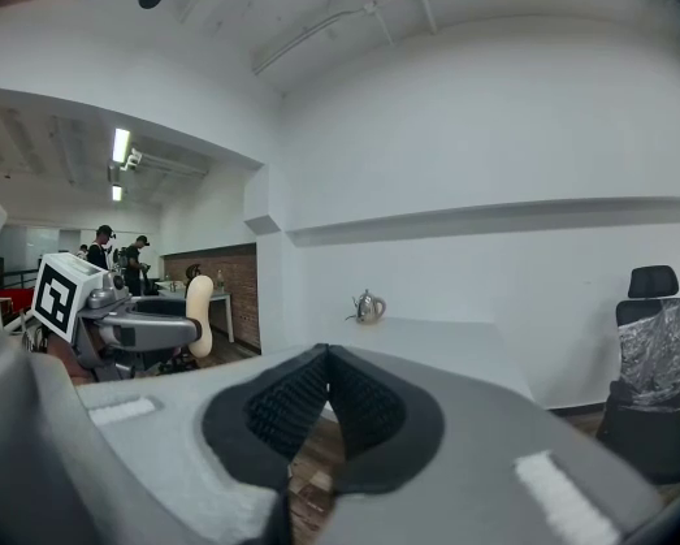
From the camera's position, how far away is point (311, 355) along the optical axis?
10.1 centimetres

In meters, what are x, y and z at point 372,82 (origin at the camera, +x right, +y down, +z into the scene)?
(0.281, -1.455, 1.124)

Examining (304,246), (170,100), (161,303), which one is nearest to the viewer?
(161,303)

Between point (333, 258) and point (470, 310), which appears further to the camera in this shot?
point (333, 258)

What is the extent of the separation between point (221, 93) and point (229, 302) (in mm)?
2447

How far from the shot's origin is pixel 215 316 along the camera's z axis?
2.798 m

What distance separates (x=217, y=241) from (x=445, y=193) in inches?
110.04

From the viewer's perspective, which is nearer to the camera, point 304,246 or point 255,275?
point 304,246

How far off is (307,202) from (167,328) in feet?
4.888

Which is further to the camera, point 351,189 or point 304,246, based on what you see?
point 304,246

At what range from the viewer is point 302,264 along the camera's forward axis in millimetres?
1772

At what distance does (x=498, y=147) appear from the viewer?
811mm

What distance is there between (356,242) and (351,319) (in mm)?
566

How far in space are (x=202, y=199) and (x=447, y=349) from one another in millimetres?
3855

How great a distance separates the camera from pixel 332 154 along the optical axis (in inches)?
53.28

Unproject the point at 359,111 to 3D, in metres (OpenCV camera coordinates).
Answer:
(0.166, -1.209, 1.208)

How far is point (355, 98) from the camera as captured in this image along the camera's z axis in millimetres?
1209

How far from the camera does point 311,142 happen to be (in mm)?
1447

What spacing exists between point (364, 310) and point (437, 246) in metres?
0.622

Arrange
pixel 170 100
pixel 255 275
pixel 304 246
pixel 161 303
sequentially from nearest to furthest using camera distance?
pixel 161 303 < pixel 170 100 < pixel 304 246 < pixel 255 275

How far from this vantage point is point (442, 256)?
1.175 meters

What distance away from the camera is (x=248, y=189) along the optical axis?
1671 millimetres

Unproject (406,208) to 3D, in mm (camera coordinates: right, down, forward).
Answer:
(403, -377, 1123)
